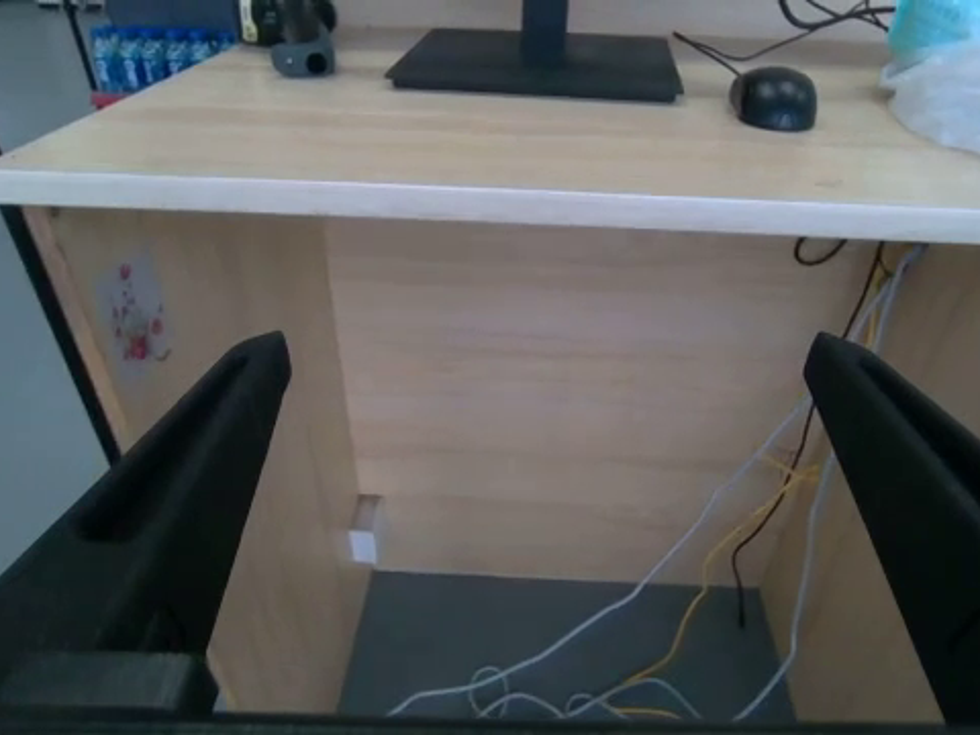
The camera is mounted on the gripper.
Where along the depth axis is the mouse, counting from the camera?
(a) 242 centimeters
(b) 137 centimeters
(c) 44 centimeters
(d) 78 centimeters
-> (c) 44 centimeters
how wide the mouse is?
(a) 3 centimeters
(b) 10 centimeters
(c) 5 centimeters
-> (c) 5 centimeters
